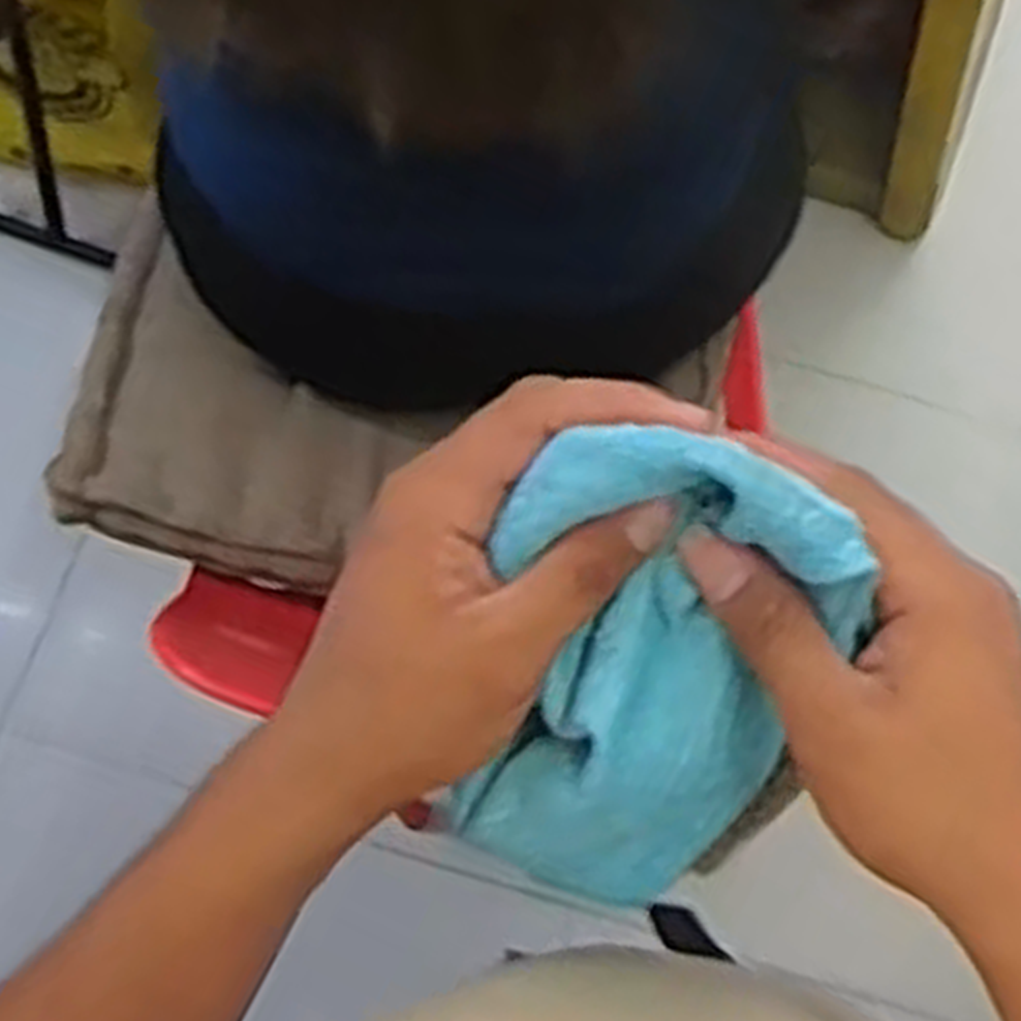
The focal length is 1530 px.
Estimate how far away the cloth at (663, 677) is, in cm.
43.5
